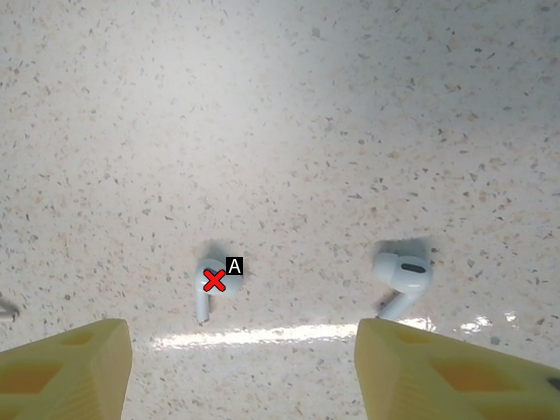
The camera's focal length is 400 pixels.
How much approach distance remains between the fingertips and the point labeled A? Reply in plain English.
7.1 cm.
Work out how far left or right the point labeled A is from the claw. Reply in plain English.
My estimate is 1.1 cm to the left.
